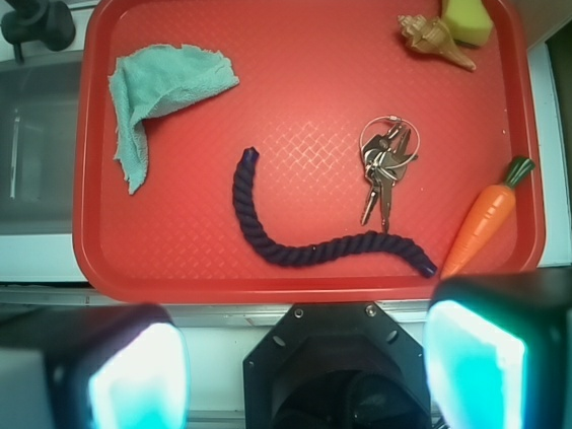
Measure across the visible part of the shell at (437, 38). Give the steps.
Actual size ≈ 2.9 cm
Endpoints: (432, 54), (444, 22)
Size in the image = √((444 - 432)² + (54 - 22)²) = 34 px
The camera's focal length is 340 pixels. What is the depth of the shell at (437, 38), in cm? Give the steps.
Distance from the camera = focal length · actual size / size in the image = 340 · 2.9 / 34 = 29.0 cm
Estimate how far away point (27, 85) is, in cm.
31.7
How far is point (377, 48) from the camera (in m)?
0.32
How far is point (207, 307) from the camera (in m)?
0.30
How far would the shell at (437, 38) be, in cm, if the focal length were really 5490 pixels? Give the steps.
Distance from the camera = focal length · actual size / size in the image = 5490 · 2.9 / 34 = 468.3 cm
